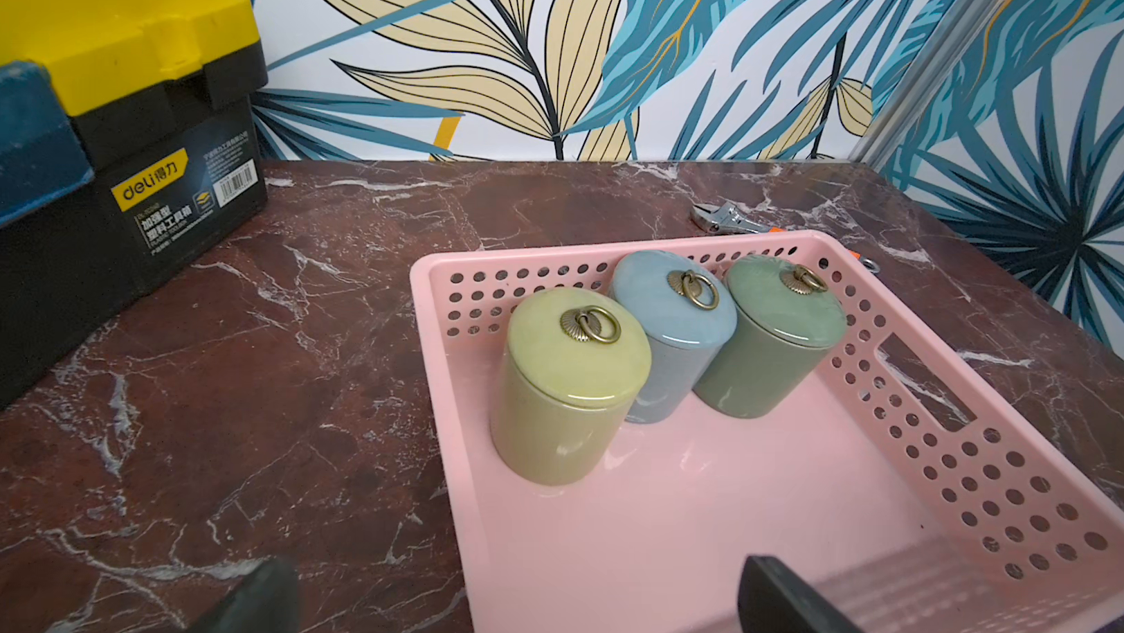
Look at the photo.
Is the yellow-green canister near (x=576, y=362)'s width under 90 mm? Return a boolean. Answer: True
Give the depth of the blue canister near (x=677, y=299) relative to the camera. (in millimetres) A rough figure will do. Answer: Somewhere near 277 mm.
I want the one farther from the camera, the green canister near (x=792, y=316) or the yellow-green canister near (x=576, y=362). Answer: The green canister lies farther out.
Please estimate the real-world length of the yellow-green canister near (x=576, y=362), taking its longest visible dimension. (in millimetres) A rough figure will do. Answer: Probably 111 mm.
